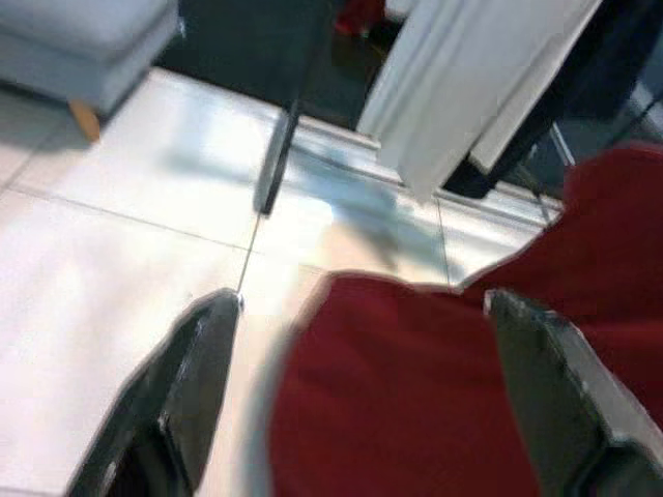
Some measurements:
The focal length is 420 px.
How far does the camera sit from the surface at (270, 237)? Give it in inches. Tell me briefly.
Answer:
The depth is 40.6 inches.
How far back from the lens is the surface at (338, 222)? Give it in inches. Tell me briefly.
Answer:
That's 45.0 inches.
From the camera, how far is the surface at (22, 139)? Give it in inches. Tell me briefly.
Answer:
Around 37.7 inches.
